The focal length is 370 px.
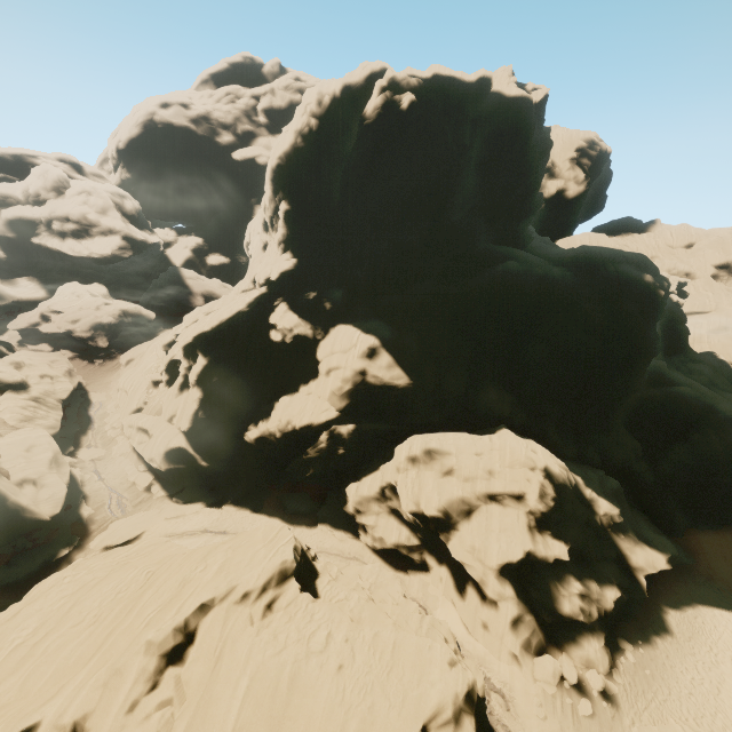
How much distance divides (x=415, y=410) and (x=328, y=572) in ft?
66.9

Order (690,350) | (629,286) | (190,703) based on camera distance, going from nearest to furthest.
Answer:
(190,703), (629,286), (690,350)

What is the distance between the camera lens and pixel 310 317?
1547 inches

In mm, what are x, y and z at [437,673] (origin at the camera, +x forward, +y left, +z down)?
(12414, -2425, 10416)

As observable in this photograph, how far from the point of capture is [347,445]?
114 feet

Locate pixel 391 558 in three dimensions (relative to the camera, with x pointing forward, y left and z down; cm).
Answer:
(3198, -225, 1684)

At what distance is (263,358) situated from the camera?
129ft

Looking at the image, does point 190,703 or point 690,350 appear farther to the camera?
point 690,350

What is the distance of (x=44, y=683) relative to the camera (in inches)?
557

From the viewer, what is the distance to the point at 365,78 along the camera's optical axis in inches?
1361

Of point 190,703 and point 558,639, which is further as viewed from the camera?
point 558,639

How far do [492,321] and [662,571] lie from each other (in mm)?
26703

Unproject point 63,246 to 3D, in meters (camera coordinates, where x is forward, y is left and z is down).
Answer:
(74.00, 61.17, -24.17)

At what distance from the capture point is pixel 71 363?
185 ft

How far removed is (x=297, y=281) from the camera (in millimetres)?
40719

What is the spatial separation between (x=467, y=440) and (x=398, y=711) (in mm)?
20829

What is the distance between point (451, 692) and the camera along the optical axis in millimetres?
11984

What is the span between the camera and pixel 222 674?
12.8 m

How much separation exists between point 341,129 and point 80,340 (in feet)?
171

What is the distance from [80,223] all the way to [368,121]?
243 feet

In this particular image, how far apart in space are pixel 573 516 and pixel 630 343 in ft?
63.3

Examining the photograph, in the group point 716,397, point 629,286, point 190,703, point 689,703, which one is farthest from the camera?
point 716,397

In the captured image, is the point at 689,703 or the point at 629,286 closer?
the point at 689,703
